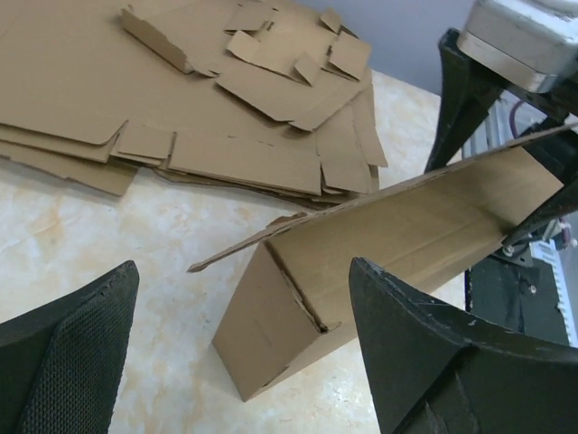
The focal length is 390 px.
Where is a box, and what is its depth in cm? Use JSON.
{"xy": [426, 226], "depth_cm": 24.8}
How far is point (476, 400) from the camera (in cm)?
6.6
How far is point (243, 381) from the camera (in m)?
0.320
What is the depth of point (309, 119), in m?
0.530
